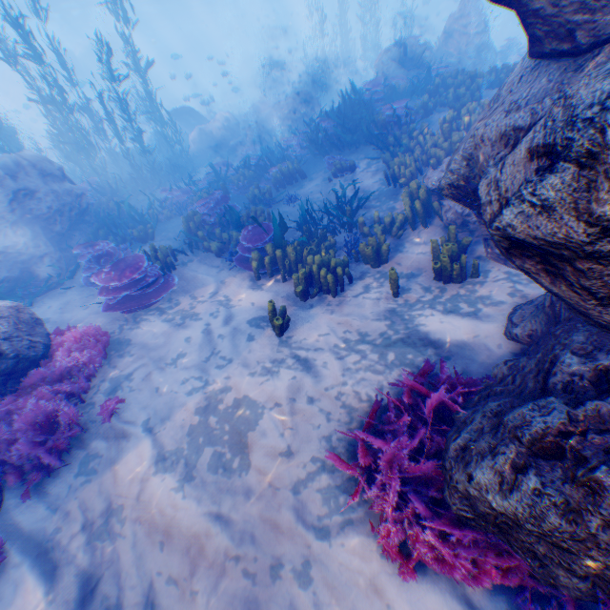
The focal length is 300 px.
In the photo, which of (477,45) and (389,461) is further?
(477,45)

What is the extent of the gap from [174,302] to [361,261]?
4.23 m

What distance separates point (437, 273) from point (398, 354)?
1763 millimetres

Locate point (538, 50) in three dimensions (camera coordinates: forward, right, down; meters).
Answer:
(3.38, 2.59, -2.81)

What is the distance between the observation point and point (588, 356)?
266cm

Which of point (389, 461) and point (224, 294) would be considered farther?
point (224, 294)

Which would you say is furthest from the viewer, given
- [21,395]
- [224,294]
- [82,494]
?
[224,294]

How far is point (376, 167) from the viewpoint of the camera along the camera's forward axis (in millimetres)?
9266

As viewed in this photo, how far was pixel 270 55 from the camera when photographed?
1873 inches

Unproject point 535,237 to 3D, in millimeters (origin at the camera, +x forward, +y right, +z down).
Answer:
(2406, 1816, -530)

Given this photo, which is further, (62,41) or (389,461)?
(62,41)

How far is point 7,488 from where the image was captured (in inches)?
158

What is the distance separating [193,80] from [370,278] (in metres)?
69.8

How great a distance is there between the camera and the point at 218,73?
5306 cm

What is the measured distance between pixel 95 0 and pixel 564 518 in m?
54.4

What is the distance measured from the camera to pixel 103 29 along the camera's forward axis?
48.2 meters

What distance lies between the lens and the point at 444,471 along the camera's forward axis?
112 inches

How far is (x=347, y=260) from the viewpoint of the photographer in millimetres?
6352

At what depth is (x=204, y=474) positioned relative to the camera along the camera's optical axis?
3791 millimetres

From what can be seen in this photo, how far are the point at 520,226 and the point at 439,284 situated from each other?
3.04 metres

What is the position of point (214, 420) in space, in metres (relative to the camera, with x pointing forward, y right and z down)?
(4.26, -1.26, 1.62)

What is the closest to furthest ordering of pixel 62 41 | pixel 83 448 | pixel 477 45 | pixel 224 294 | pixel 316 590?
1. pixel 316 590
2. pixel 83 448
3. pixel 224 294
4. pixel 477 45
5. pixel 62 41

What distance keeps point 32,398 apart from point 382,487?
4.60m
